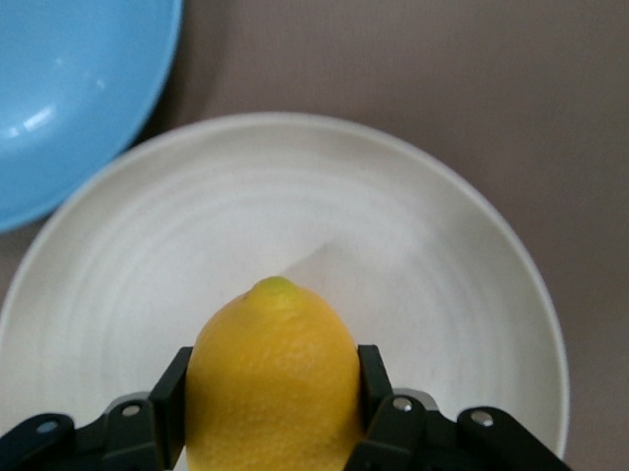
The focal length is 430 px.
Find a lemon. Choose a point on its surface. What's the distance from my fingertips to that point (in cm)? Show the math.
Where the fingertips would meet: at (278, 364), depth ≈ 16.4 cm
Lemon: at (273, 371), depth ≈ 11.9 cm
Forward = object depth − fingertip depth = 11.9 − 16.4 = -4.5 cm
Right of the fingertips ≈ 0.2 cm
Down from the fingertips ≈ -1.4 cm
Distance = √(forward² + right² + down²) = √((-4.5)² + 0.2² + (-1.4)²) = 4.7 cm
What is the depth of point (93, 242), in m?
0.161
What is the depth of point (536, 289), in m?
0.166
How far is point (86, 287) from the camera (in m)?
0.165
